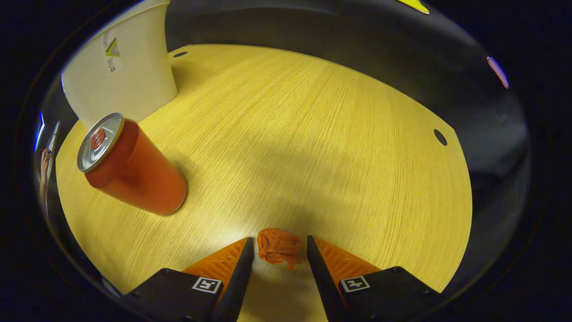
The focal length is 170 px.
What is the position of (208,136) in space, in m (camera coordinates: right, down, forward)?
(-0.099, -0.036, 0.192)

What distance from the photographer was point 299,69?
0.304 m

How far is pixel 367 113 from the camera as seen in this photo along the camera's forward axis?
25.1 centimetres

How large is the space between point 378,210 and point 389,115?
0.210 meters

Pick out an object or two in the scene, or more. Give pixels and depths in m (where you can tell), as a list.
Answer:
- crumpled orange paper (280,246): 0.124 m
- can (130,172)

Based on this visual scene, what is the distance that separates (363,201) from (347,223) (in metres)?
0.036

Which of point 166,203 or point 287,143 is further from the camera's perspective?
point 287,143

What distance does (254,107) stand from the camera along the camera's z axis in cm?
22.5

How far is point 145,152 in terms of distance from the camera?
0.274ft

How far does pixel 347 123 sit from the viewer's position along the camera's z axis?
230 mm

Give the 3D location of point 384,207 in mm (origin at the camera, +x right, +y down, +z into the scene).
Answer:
(118, 62, 166)

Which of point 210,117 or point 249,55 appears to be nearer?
point 210,117

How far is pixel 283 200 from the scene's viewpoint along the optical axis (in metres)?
0.161

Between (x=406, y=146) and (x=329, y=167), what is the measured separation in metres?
0.162

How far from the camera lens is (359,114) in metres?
0.246

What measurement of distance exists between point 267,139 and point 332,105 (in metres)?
0.132

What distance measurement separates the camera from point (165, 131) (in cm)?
19.1

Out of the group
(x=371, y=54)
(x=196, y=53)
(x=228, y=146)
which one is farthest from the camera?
(x=196, y=53)
